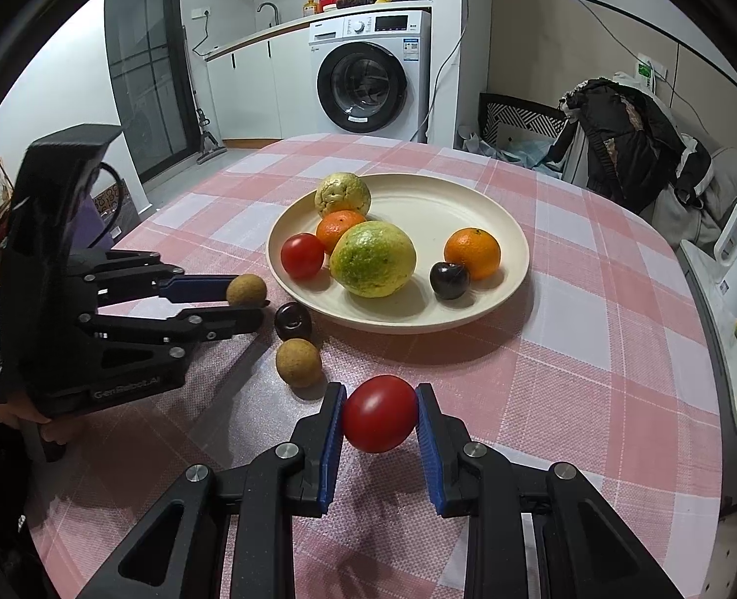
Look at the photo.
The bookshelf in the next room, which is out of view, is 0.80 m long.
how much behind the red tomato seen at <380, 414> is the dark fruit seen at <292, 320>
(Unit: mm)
67 millimeters

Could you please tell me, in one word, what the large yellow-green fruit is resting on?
Plate

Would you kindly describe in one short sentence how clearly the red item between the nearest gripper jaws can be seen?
It is well lit and clearly visible.

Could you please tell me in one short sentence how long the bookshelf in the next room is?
The bookshelf is 0.80 m long.

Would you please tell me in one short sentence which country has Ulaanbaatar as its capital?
Ulaanbaatar is the capital of Mongolia.

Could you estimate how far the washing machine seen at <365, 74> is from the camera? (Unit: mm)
1196 millimeters

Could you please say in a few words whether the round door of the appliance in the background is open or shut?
It is shut.

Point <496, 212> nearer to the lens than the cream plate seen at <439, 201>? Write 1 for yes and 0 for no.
1

